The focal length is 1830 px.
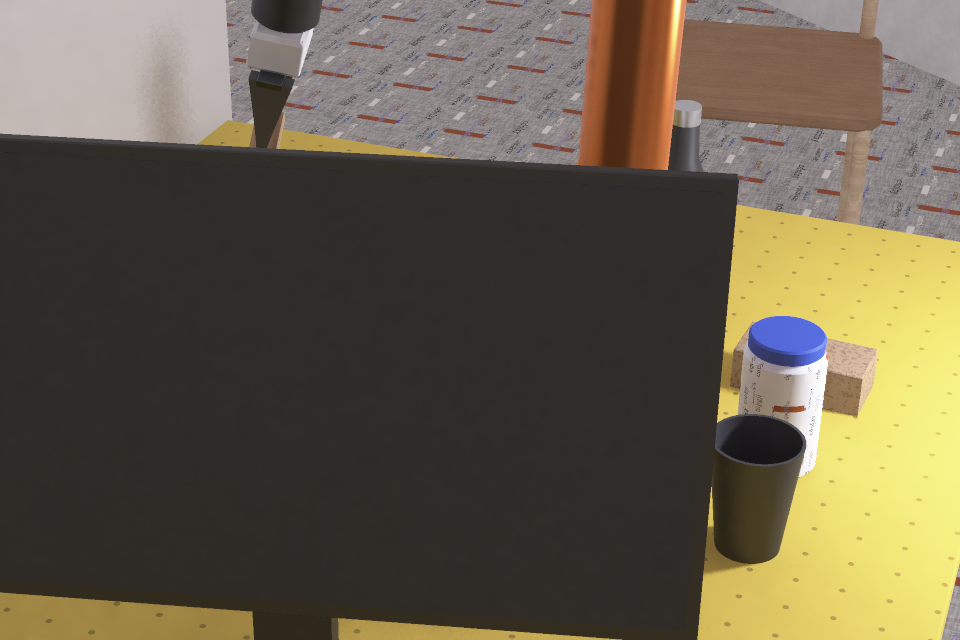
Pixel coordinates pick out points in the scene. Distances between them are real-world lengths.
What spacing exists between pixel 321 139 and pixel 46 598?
3.087 ft

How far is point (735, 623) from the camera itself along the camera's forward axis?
4.796 feet

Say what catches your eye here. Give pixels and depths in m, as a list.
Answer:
- cup [754, 488]: 1.484 m

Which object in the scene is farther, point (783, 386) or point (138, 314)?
point (783, 386)

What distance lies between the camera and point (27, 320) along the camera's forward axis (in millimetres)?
1154

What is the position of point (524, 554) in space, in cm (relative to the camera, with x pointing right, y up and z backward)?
(2.9, -15.4, -120.3)

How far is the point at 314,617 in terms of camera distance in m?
1.259

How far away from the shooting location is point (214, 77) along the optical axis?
228.3 cm

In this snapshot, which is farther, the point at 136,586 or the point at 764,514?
the point at 764,514

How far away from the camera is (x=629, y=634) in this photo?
122.6cm

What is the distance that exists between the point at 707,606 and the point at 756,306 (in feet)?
1.701

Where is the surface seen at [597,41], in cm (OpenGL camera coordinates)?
(8.3, 19.7, -129.7)

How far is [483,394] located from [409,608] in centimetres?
17.9

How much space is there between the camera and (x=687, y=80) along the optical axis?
10.586ft

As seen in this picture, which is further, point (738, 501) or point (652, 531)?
point (738, 501)

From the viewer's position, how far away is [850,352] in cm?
175.7

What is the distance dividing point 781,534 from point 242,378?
1.852 ft

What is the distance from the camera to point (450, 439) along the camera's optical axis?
1165mm
